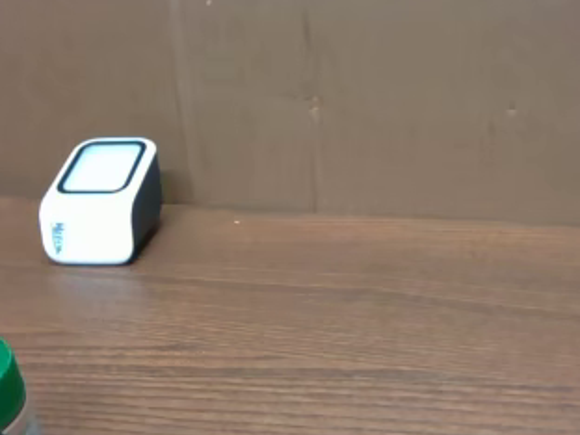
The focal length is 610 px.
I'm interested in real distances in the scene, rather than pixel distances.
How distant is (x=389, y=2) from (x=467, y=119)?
0.132 meters

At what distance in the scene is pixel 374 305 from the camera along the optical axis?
47.8 cm

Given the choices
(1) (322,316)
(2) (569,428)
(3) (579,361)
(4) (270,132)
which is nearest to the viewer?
(2) (569,428)

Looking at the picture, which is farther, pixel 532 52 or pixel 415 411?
pixel 532 52

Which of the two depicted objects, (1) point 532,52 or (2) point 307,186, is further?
(2) point 307,186

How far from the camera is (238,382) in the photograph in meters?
0.404

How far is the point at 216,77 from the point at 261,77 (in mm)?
49

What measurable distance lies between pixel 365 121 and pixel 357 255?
0.141m

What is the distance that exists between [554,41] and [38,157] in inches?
23.38

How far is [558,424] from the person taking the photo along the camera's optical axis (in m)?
0.343

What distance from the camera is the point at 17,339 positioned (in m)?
0.469

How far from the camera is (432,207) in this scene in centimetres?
62.2

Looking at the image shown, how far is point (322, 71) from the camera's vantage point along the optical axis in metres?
0.600

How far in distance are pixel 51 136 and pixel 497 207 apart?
1.703 ft

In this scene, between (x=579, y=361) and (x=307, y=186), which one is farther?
(x=307, y=186)

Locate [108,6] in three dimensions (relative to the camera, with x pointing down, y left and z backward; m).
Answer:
(-0.220, 0.188, -0.641)

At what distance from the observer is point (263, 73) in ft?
2.029

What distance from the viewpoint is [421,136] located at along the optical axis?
23.49 inches

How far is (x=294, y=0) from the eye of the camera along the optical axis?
58.1 centimetres

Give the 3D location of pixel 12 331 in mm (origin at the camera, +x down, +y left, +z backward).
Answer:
(90, 218, -481)

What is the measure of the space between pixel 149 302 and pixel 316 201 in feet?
0.746

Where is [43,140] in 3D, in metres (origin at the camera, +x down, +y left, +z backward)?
(-0.092, 0.295, -0.739)

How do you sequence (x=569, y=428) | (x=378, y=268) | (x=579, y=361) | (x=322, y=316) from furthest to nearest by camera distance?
(x=378, y=268) → (x=322, y=316) → (x=579, y=361) → (x=569, y=428)
